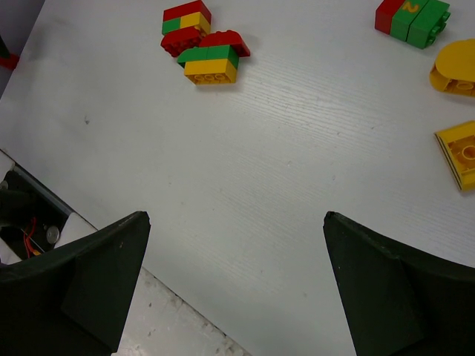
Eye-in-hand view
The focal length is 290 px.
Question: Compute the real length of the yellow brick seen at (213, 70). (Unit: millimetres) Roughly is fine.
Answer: 70 millimeters

